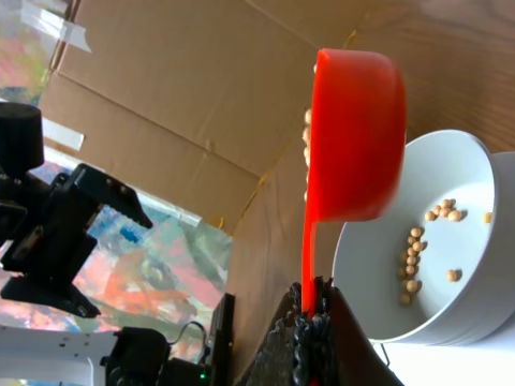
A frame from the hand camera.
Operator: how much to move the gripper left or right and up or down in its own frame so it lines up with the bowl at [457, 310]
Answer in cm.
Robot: 6.1 right, 2.8 down
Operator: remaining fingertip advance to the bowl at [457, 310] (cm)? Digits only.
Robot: 3.3
